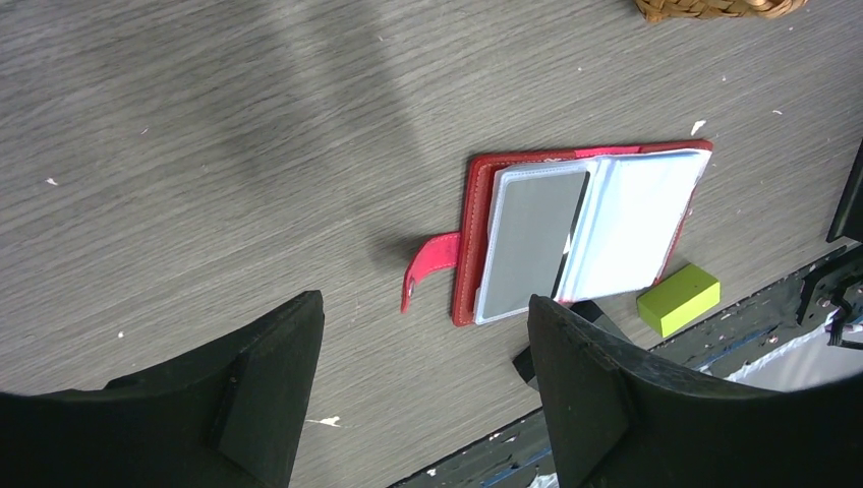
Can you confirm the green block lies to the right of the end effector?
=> Yes
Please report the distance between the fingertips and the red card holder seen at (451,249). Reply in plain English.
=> The Euclidean distance from the gripper fingertips to the red card holder is 0.086 meters.
